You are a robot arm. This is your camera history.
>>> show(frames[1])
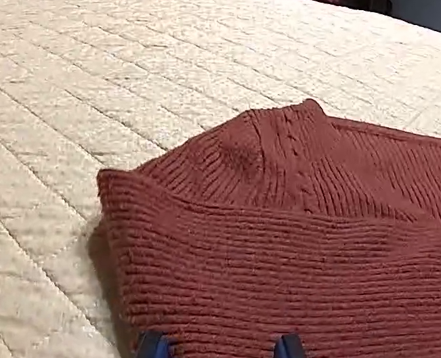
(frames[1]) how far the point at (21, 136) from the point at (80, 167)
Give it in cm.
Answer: 5.1cm
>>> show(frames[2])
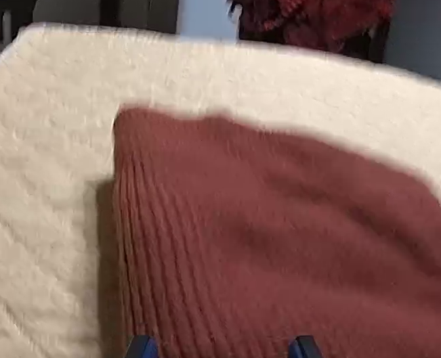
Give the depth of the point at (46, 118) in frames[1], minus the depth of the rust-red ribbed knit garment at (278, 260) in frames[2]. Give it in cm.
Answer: 7.7cm
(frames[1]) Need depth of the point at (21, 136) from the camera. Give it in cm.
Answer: 21.8cm
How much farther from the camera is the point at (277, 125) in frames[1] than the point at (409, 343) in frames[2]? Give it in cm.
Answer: 9.8cm
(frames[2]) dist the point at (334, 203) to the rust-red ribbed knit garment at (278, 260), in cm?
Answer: 4.7cm
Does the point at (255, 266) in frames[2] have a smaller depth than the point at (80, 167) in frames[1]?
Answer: yes
